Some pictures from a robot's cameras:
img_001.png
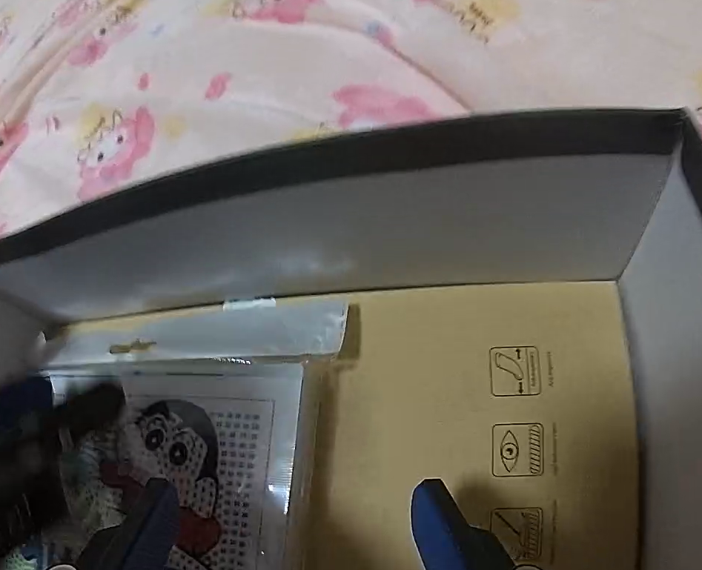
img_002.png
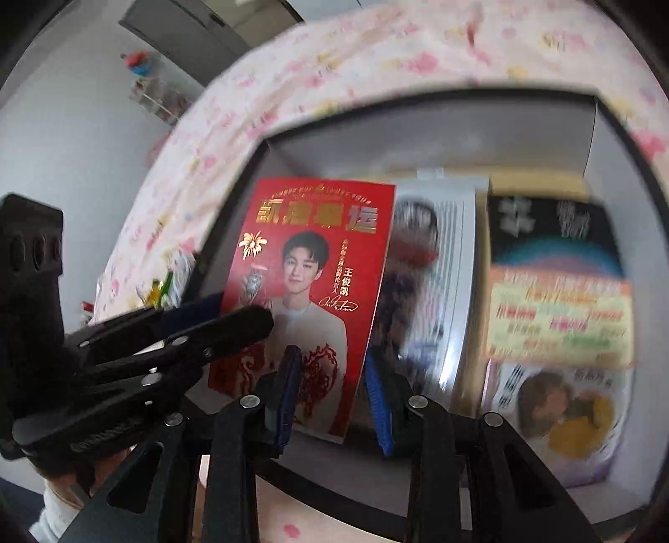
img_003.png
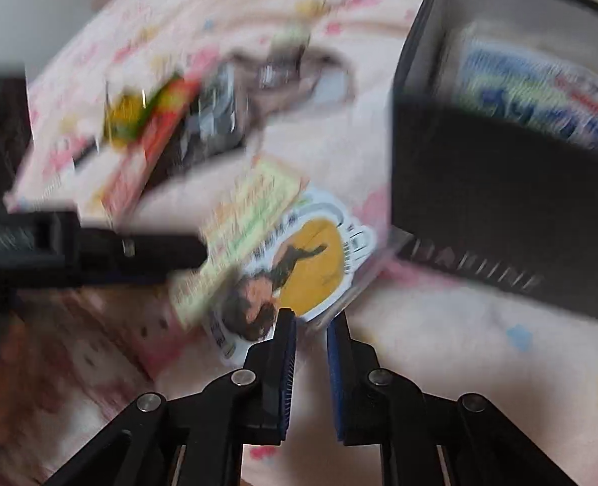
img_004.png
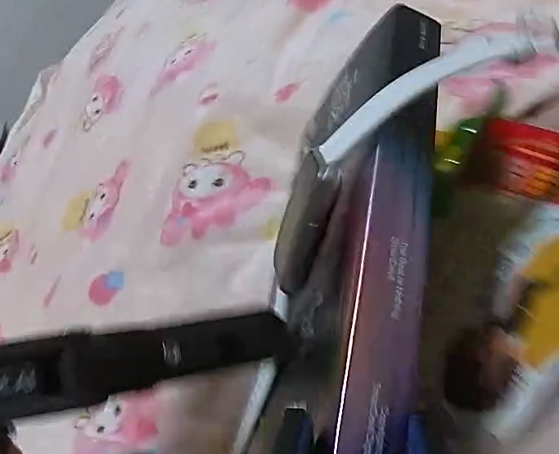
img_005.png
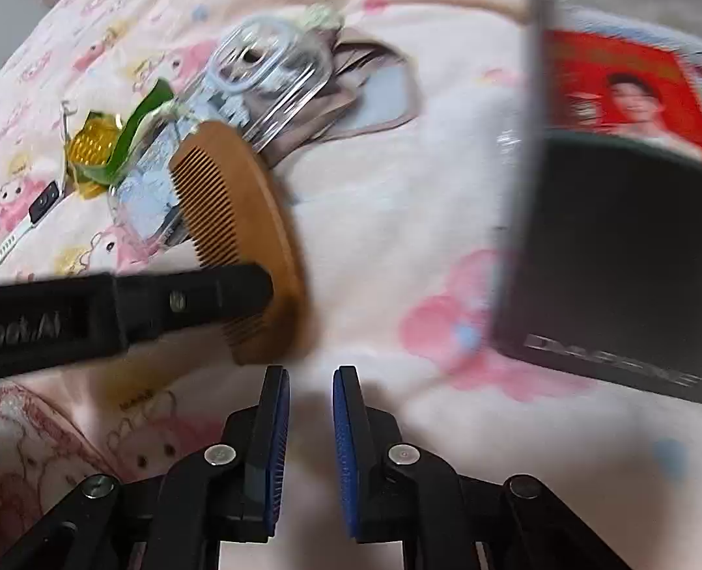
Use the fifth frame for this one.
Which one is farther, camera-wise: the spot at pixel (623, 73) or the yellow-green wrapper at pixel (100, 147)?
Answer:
the yellow-green wrapper at pixel (100, 147)
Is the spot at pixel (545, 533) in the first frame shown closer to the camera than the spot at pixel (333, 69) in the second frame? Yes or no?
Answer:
yes
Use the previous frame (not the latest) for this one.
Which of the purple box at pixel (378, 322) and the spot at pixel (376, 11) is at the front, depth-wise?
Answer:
the purple box at pixel (378, 322)
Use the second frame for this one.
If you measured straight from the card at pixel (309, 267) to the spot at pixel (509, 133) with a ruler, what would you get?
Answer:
0.175m
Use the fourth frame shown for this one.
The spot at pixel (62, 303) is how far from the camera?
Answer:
0.388m
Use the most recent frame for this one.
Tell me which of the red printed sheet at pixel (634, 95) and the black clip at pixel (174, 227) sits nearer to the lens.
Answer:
the red printed sheet
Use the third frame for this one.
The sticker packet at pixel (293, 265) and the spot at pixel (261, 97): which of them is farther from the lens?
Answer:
the spot at pixel (261, 97)
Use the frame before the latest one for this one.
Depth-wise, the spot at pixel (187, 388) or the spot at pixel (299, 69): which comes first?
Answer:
the spot at pixel (187, 388)
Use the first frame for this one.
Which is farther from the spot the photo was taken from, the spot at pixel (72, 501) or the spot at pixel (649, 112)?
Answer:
the spot at pixel (72, 501)
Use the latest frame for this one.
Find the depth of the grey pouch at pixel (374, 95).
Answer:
0.205m
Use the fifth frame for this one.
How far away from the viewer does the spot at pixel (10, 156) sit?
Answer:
0.311m
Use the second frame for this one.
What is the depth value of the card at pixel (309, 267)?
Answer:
0.129m
